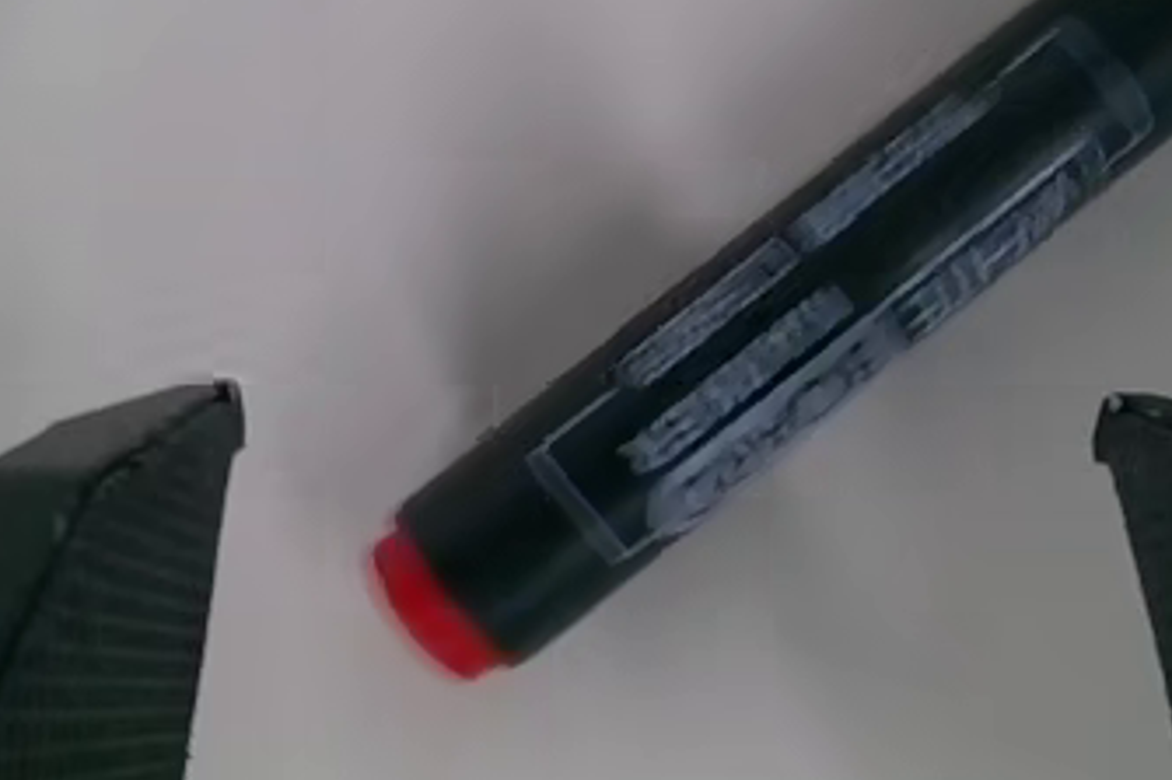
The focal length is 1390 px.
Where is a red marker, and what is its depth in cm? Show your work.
Pixel: (897, 295)
Endpoints: (881, 124), (1001, 275)
Apparent size = √((1001 − 881)² + (275 − 124)²) = 193 px
Real size ≈ 1.7 cm
Depth = focal length × real size / apparent size = 1390 × 1.7 / 193 = 12.2 cm
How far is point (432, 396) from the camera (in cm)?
13.8
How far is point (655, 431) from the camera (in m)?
0.119
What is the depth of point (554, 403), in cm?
12.3
